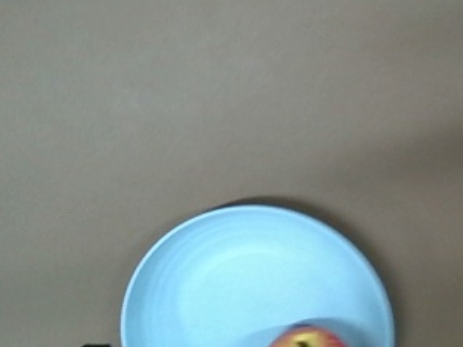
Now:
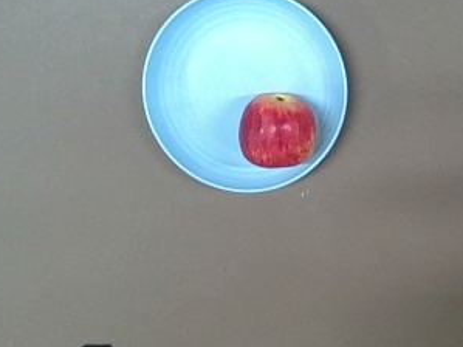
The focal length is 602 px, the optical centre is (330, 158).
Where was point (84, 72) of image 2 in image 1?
[52, 328]
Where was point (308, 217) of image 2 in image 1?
out of view
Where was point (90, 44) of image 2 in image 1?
[53, 293]
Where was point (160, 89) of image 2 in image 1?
[148, 341]
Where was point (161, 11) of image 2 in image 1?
[134, 241]
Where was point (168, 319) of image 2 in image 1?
out of view
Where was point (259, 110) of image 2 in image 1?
out of view
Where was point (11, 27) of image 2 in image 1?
out of view
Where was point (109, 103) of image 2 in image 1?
out of view
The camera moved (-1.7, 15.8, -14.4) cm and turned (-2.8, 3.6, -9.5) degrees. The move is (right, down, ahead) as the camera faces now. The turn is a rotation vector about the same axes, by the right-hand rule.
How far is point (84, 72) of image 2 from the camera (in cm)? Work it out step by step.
Same point in image 1: (52, 328)
Lens distortion: small
With the camera's turn undone = (52, 328) rotated by (2.8, -3.6, 9.5) degrees = (-15, 250)
Disparity in y = 250 − 72 = 178 px
Pixels from centre = 250 − 158 = 92 px
Depth = (focal length × move down − pixels from centre × move ahead) / disparity = (602 × 15.8 − 92 × (-14.4)) / 178 = (9511.6 − (-1324.8)) / 178 = 10836.4 / 178 = 60.9 cm
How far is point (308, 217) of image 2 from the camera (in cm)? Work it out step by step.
Same point in image 1: out of view, so can't triangulate
Depth by eye ≈ 62.8 cm
